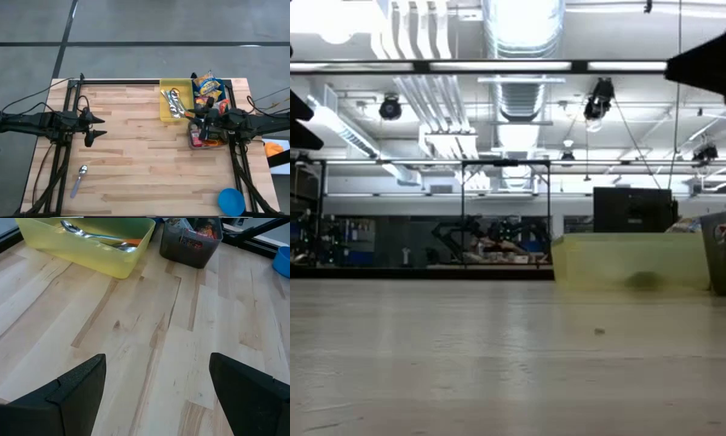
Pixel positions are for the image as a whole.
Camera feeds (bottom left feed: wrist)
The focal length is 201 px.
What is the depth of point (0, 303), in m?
0.314
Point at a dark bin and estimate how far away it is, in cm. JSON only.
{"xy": [189, 247], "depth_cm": 46.8}
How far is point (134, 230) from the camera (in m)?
0.505
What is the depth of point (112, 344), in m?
0.306
